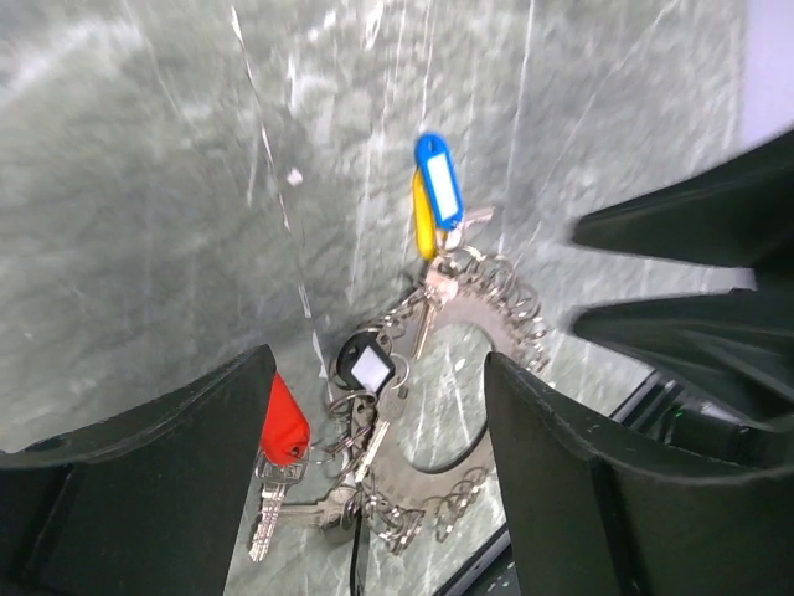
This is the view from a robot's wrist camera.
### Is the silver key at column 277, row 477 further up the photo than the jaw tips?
no

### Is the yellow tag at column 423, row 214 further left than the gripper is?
no

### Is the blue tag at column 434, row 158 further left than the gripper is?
no

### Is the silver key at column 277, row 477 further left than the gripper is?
yes

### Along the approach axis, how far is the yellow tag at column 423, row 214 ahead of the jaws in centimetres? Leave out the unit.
10.5

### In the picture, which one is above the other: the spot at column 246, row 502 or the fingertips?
the fingertips

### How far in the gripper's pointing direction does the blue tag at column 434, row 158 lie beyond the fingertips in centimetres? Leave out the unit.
12.3

